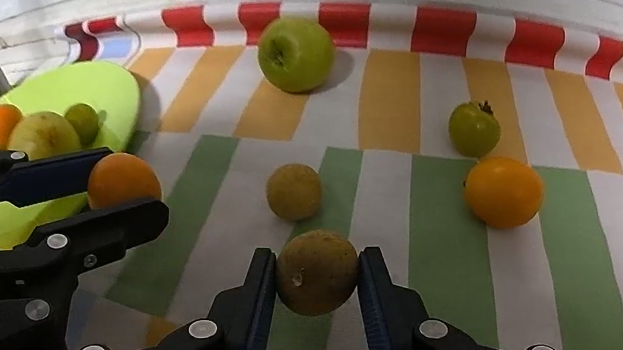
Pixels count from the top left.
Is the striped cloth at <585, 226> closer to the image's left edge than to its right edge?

No.

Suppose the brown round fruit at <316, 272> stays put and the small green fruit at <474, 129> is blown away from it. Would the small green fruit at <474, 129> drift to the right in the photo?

Yes.

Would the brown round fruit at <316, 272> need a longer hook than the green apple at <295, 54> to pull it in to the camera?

No.

